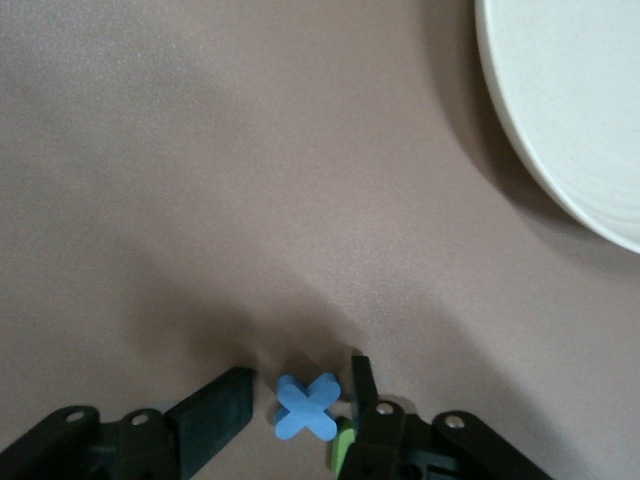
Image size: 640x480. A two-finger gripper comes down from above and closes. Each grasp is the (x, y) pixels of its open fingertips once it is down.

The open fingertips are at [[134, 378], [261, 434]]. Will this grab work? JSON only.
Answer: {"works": false, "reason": "misses"}

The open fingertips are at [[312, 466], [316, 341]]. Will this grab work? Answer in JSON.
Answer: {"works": true}

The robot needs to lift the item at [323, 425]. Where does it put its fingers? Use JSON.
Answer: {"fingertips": [[245, 402], [357, 404]]}

